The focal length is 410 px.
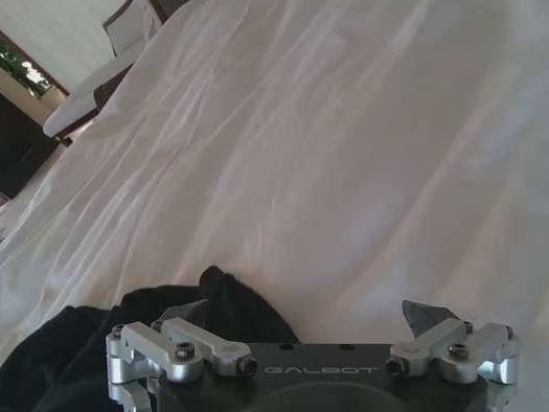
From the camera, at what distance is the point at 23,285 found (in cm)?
57.3

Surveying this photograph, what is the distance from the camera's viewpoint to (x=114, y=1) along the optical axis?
133.11 inches

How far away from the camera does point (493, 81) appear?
10.97 inches

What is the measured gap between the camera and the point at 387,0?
45.3 centimetres

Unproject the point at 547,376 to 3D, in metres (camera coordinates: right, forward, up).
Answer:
(0.110, 0.159, -0.069)

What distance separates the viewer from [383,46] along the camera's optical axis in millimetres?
389

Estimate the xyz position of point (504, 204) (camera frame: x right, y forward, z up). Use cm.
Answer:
(12.7, 22.1, 0.1)

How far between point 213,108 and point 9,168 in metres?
4.653

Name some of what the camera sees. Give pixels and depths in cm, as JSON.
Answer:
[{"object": "dark cloth", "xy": [94, 362], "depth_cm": 29.5}]

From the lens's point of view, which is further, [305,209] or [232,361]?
[305,209]

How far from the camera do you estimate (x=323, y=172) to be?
32.3 centimetres

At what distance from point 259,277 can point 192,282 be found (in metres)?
0.072

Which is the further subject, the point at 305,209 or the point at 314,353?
the point at 305,209

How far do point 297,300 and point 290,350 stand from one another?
126mm

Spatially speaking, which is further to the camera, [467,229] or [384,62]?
[384,62]

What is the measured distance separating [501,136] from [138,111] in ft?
2.495

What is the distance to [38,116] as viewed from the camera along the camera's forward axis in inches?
184.14

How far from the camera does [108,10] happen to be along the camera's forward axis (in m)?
3.452
